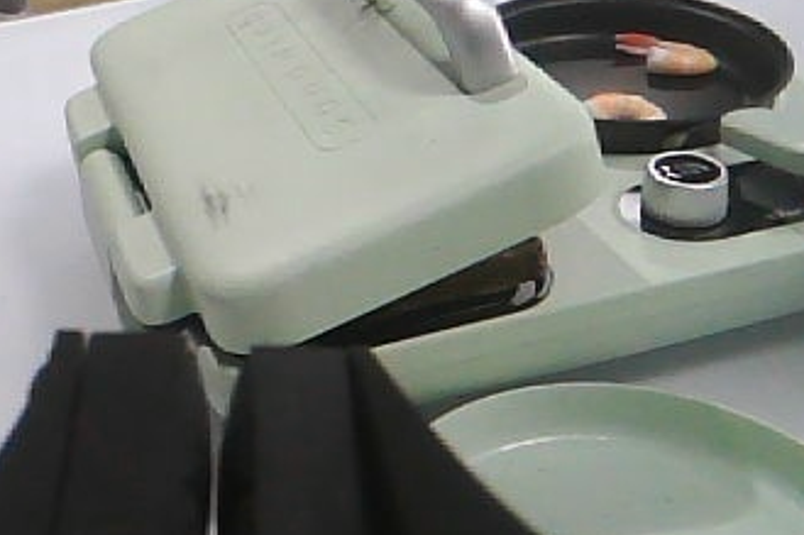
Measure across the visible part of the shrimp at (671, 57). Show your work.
Actual size: about 5.2 cm
Opposite edges: (617, 44), (714, 68)
Apparent size = sqrt((714 - 617)^2 + (68 - 44)^2) = 100 px
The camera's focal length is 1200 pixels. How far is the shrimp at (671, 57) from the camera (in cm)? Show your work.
Depth = focal length * actual size / apparent size = 1200 * 5.2 / 100 = 62.4 cm
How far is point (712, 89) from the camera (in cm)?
61.4
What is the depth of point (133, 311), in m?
0.47
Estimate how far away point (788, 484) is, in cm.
43.8
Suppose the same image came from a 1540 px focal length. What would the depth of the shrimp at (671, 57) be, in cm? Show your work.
Depth = focal length * actual size / apparent size = 1540 * 5.2 / 100 = 80.1 cm
